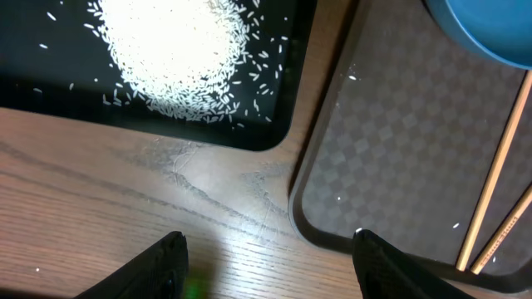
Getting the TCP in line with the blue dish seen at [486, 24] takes 19.3 centimetres to the right and 6.8 centimetres up.
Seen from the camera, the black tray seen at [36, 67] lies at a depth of 21.7 centimetres.
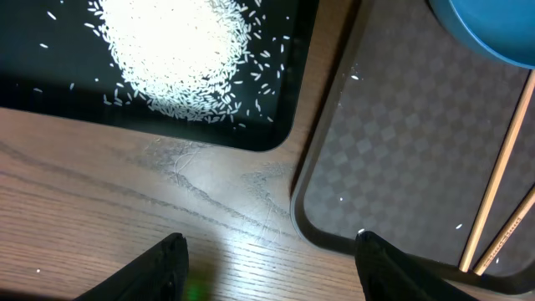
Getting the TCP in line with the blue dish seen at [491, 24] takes 19.4 centimetres to the right and 6.8 centimetres up.
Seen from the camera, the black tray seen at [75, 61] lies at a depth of 21.8 centimetres.
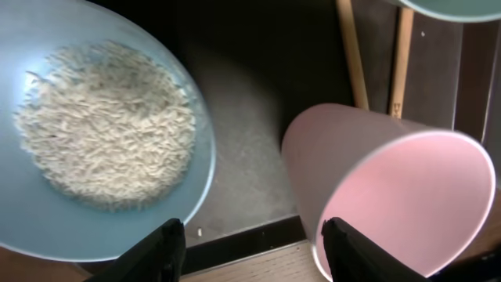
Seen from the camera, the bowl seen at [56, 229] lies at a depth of 13.2 centimetres.
